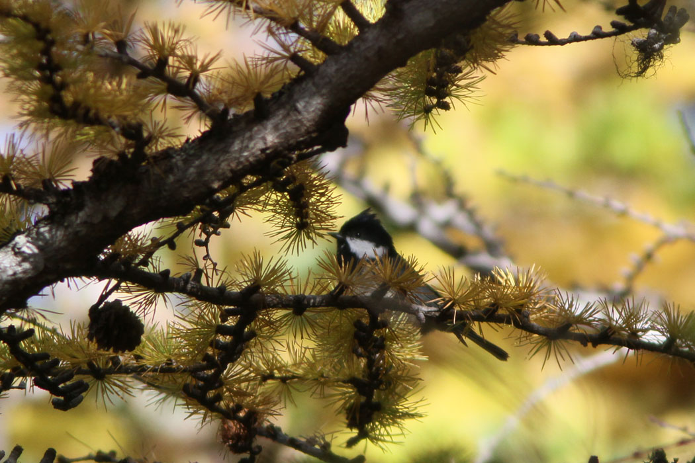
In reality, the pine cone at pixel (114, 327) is 29mm wide.
